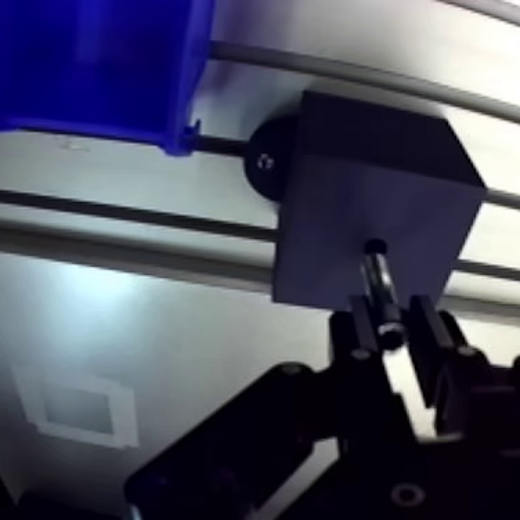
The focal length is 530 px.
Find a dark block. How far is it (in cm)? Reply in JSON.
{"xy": [385, 183], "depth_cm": 19.8}
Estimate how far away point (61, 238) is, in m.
0.30
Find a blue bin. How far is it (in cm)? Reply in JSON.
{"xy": [85, 67], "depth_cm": 23.0}
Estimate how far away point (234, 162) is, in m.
0.27
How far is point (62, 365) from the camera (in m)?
0.35
